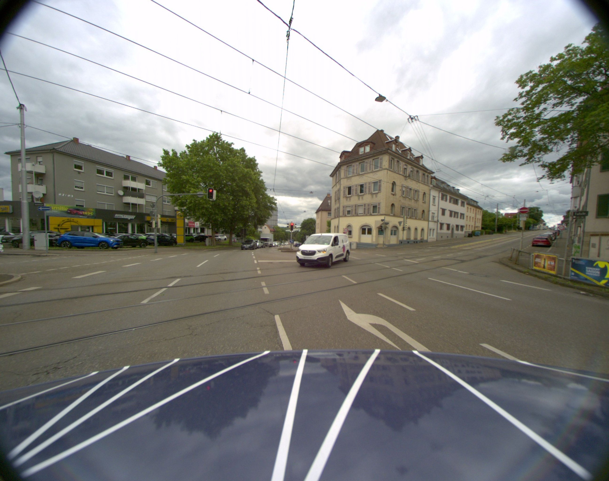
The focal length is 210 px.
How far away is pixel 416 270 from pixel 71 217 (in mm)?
40213

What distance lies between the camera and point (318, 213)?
217 ft

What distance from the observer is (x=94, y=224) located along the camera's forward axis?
30.0m

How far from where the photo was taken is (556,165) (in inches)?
514

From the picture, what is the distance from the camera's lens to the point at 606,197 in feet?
44.8

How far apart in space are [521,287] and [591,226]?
12307 mm

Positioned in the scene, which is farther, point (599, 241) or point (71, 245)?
point (71, 245)

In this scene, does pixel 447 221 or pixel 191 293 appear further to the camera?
pixel 447 221

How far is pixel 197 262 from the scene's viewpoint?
43.4 ft

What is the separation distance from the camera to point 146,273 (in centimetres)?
953

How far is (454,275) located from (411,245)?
23.6 m

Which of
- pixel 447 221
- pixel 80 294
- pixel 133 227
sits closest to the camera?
pixel 80 294

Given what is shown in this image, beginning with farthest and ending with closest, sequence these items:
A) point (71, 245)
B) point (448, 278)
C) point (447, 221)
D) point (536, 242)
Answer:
point (447, 221) > point (536, 242) > point (71, 245) > point (448, 278)

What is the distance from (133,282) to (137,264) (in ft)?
20.3

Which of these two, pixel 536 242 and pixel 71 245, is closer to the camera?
pixel 71 245

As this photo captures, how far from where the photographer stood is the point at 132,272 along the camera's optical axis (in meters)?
9.64

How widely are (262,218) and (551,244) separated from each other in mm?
46393

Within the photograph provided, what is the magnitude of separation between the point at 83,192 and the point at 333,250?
41.3 m

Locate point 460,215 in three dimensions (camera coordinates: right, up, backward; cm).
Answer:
(3512, 630, -4851)

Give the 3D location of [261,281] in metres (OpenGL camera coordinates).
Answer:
(-1.68, -1.49, -8.20)

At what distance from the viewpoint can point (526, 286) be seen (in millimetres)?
8551

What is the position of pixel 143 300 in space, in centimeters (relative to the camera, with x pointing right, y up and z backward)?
(-434, -154, -571)

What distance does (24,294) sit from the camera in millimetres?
6047
